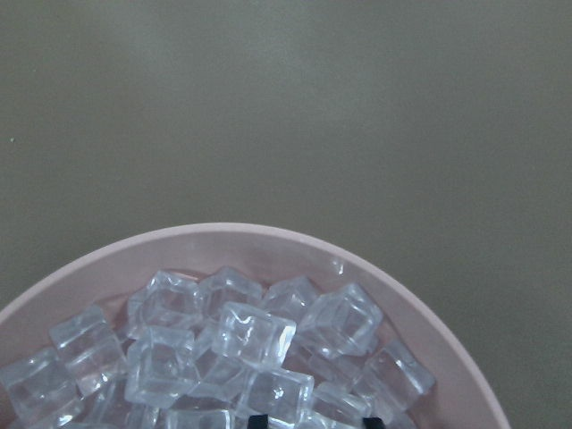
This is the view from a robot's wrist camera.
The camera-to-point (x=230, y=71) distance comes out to 29 centimeters.
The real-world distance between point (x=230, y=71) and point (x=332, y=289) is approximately 18 centimeters.
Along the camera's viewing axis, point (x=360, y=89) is 28 centimeters out.
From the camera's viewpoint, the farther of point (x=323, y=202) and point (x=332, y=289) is point (x=323, y=202).
